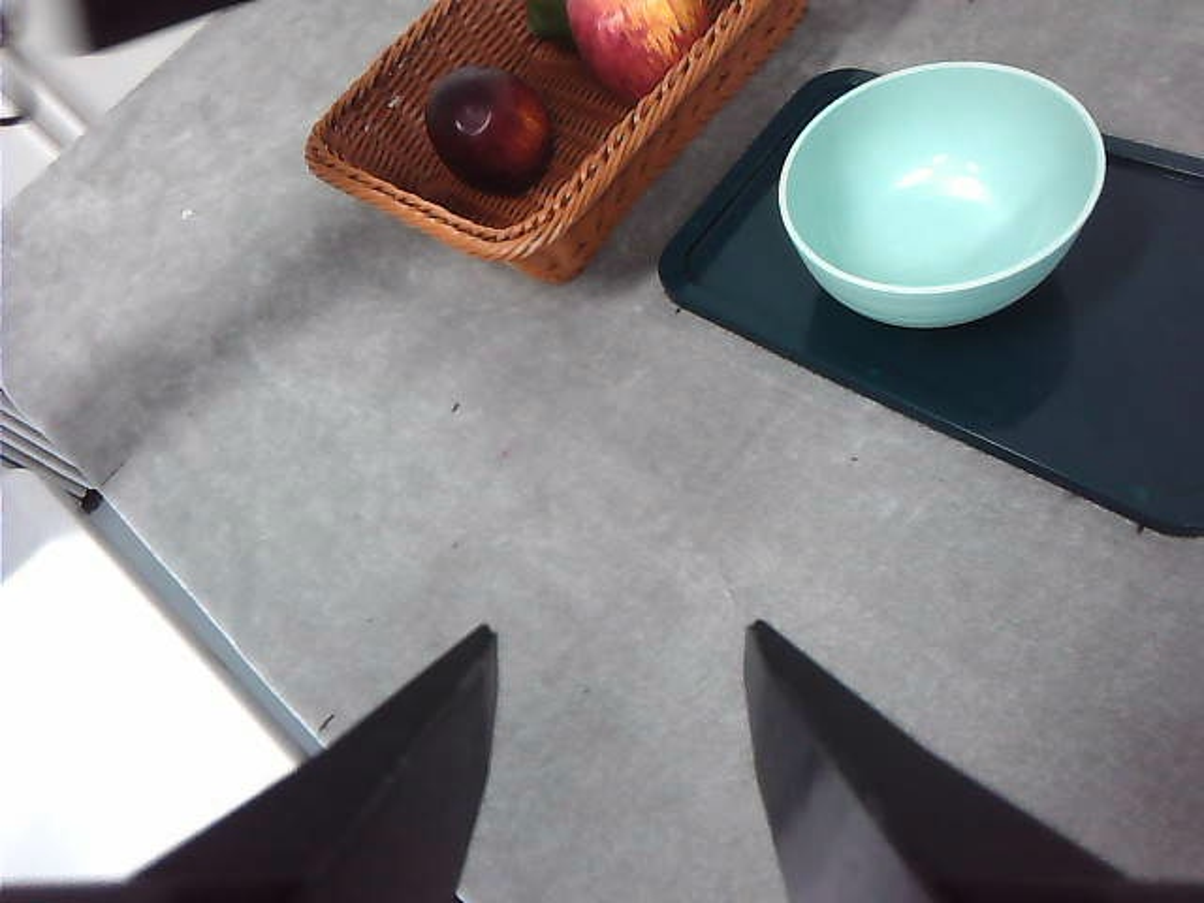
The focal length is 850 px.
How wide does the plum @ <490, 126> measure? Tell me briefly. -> To grasp the plum @ <490, 126>, the gripper must open about 7.0 centimeters.
